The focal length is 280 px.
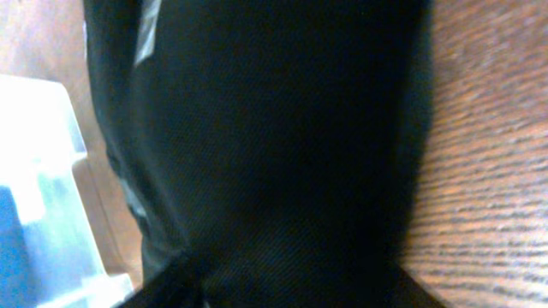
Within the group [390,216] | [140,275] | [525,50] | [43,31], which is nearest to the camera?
[525,50]

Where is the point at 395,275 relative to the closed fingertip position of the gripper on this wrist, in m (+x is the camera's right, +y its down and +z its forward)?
(0.030, -0.005, -0.028)

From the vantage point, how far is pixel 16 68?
28.0cm

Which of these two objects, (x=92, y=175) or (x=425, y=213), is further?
(x=92, y=175)

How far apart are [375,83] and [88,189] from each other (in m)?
0.25

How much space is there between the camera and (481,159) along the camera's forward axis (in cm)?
8.3

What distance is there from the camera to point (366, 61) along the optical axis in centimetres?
9.0

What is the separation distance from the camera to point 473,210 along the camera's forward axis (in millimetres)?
86

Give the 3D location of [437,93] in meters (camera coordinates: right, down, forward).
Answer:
(0.052, -0.019, 0.087)

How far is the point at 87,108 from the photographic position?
0.21m

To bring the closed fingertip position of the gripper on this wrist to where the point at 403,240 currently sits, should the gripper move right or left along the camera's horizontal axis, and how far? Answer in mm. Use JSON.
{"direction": "right", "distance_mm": 48}

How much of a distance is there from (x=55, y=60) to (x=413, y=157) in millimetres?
280

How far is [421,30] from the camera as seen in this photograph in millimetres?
86

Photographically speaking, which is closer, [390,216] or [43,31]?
[390,216]

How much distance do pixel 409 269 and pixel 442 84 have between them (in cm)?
6.5

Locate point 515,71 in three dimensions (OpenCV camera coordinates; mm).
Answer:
(67, -23, 76)

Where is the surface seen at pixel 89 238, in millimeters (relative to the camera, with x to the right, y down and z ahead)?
(-162, 76, 244)

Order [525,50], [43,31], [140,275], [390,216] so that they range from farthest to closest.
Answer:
1. [43,31]
2. [140,275]
3. [390,216]
4. [525,50]

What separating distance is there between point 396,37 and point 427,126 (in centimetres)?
3.1

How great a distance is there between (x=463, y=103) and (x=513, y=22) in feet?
0.08

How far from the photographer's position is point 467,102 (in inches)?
3.27

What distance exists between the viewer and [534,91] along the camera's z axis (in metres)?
0.07

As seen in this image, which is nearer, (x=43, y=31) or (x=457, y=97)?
(x=457, y=97)

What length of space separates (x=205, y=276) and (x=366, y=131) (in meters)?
0.07

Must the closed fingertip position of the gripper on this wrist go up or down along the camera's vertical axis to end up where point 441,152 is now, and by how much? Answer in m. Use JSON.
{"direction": "up", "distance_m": 0.035}

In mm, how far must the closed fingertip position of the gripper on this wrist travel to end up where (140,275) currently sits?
166

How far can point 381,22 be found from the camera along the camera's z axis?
0.09m
